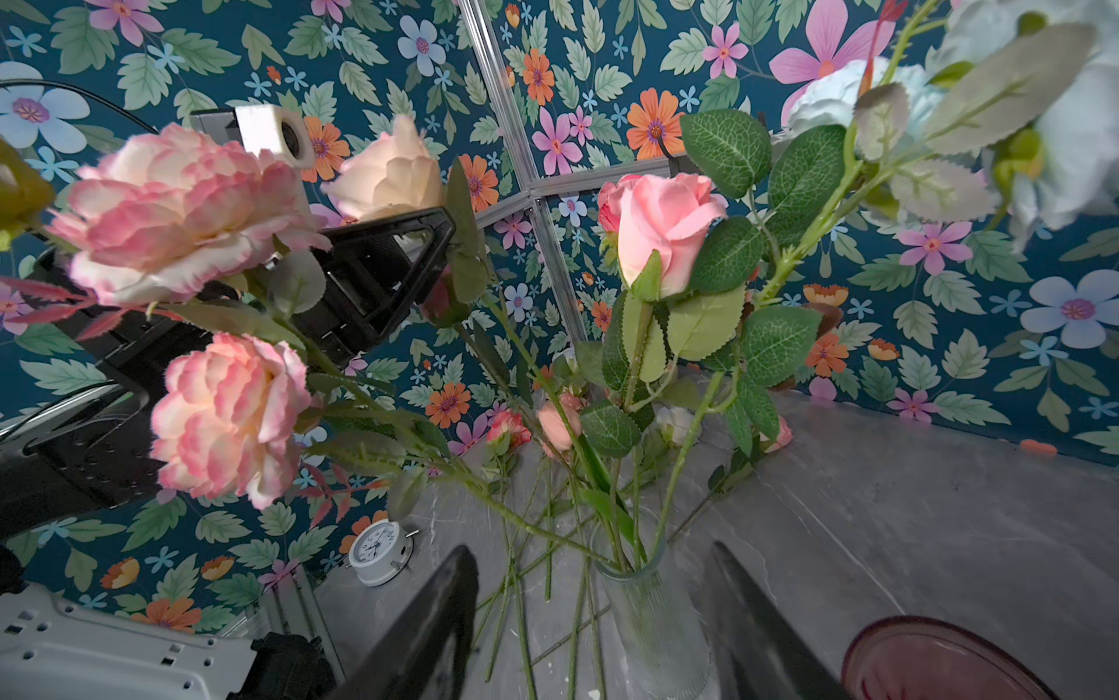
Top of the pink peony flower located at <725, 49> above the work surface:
0.526 m
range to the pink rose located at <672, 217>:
0.169 m
